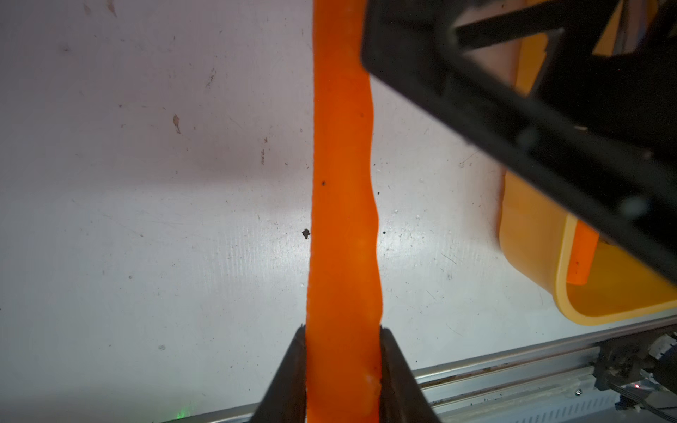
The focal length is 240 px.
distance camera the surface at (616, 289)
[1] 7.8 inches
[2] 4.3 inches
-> [1] 7.8 inches
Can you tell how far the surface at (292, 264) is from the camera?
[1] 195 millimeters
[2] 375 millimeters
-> [1] 195 millimeters
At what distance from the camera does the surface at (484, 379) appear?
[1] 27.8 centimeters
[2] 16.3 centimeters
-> [1] 27.8 centimeters
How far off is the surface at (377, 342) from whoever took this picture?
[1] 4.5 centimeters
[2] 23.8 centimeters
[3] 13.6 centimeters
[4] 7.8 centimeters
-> [4] 7.8 centimeters
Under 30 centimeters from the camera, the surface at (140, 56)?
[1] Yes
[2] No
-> [1] Yes
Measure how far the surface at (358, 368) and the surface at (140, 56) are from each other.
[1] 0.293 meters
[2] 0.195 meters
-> [2] 0.195 meters
